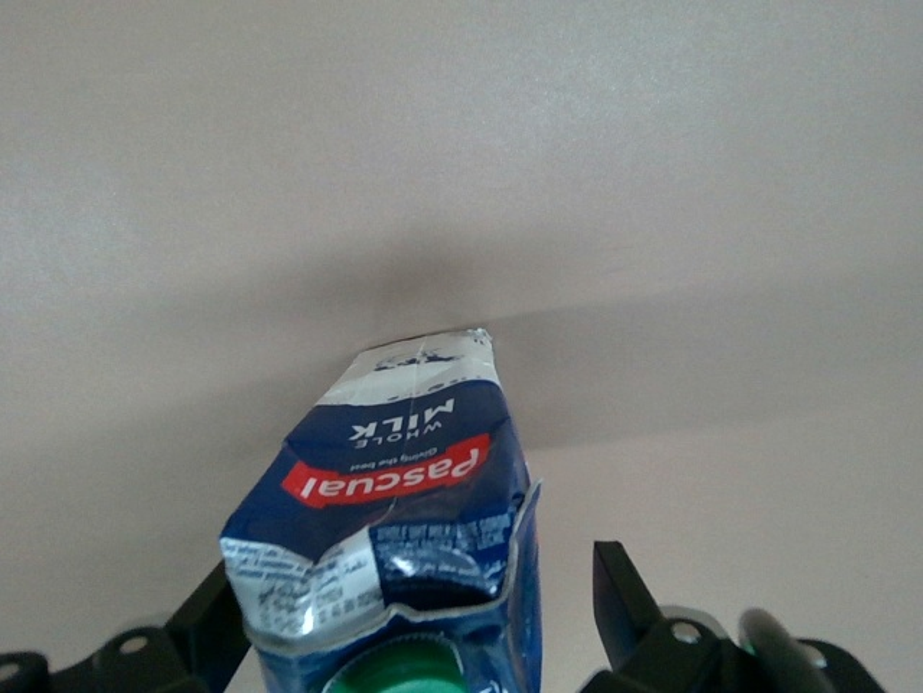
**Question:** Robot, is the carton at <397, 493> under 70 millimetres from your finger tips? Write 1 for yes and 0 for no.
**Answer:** 1

